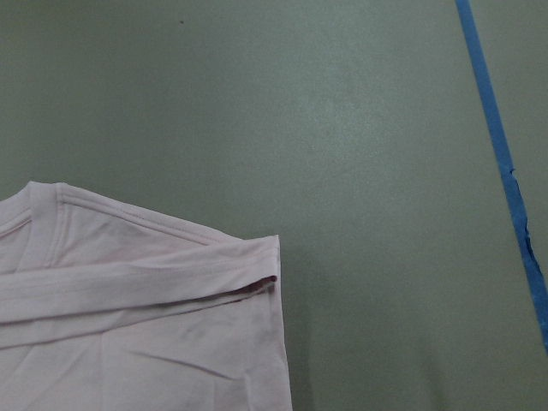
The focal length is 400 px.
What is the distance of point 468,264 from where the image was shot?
0.811ft

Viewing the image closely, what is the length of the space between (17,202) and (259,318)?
0.599ft

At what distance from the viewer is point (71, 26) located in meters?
0.310

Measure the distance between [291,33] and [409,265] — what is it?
190mm

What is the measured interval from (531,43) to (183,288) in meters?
0.304

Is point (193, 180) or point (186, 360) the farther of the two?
point (193, 180)

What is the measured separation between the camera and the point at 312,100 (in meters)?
0.284

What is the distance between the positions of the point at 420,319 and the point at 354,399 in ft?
0.201

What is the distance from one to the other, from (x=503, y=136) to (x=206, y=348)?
0.241 meters

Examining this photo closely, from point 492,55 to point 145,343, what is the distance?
311 millimetres

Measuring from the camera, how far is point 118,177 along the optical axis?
0.272 m

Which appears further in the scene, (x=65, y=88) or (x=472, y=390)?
(x=65, y=88)

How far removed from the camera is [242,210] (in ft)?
0.862

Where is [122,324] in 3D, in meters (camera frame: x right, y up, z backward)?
(-0.094, -0.074, -0.244)

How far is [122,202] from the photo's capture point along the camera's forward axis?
26.7 centimetres

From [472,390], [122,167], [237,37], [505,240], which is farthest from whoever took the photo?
[237,37]

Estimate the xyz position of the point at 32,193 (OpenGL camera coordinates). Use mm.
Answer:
(-166, 7, -271)

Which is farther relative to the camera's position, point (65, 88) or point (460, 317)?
point (65, 88)

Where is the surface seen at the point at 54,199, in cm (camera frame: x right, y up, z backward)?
(-15.0, 0.4, -26.9)

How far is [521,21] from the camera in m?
0.297

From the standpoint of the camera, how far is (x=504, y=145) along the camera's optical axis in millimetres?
269

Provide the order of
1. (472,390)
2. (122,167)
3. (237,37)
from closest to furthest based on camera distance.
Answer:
(472,390) → (122,167) → (237,37)

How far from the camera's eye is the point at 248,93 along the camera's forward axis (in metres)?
0.287
